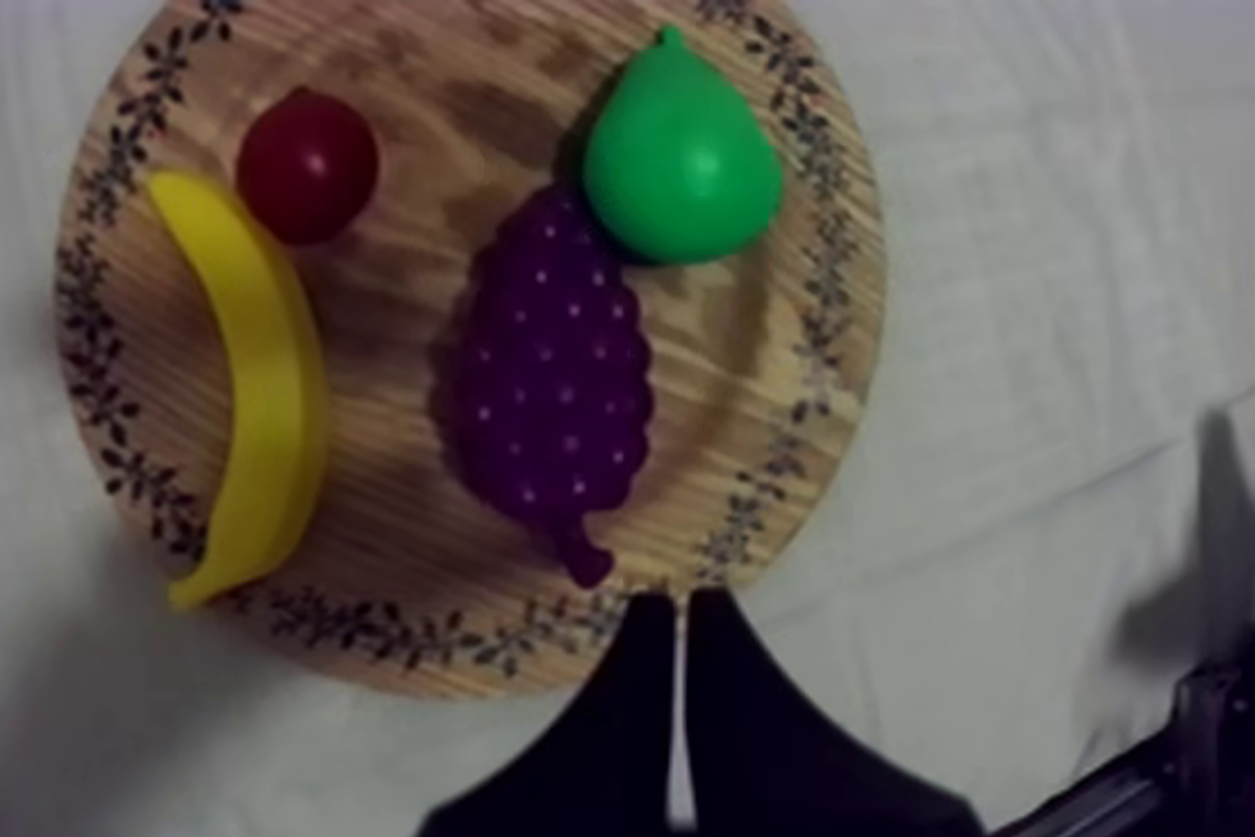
(1) With image x growing to the right, if the target is the pear and the gripper is at the small red fruit located at (305, 167), is the error (target x minus gripper x) negative or positive?
Solution: positive
(2) If a finger tracing straight across the picture must touch the pear before the small red fruit located at (305, 167), does it start from the left or right?
Solution: right
(3) The banana would vanish from the frame earliest under a pan in which direction, right or left?
Solution: right
(4) If a marble started at the wooden board located at (417, 601) and rolled straight toward the left edge of the photo, would it cross the photo's centre line?
Solution: no
(5) Which side should I shove the banana from, left or right, so it slides out of the frame across the more distant side edge?
Solution: left
